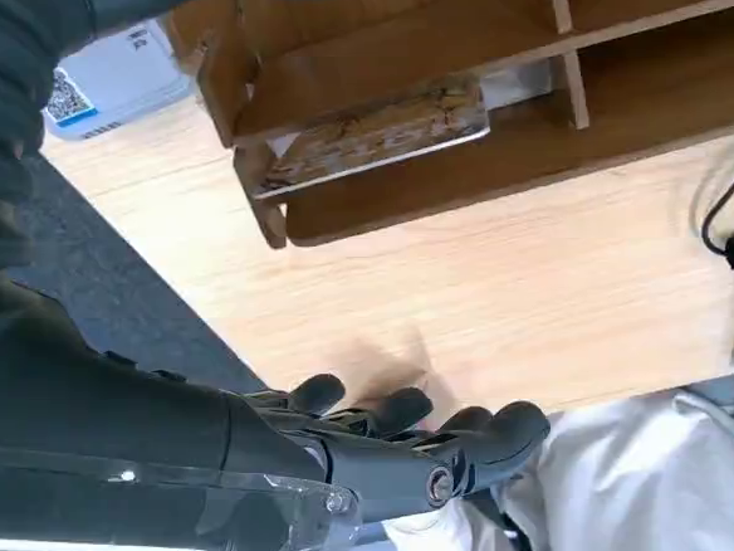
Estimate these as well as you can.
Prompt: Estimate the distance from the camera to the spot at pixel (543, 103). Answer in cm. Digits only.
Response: 18.4

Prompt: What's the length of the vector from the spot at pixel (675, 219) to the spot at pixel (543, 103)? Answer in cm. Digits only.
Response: 25.6

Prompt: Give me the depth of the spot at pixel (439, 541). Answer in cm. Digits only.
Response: 68.2

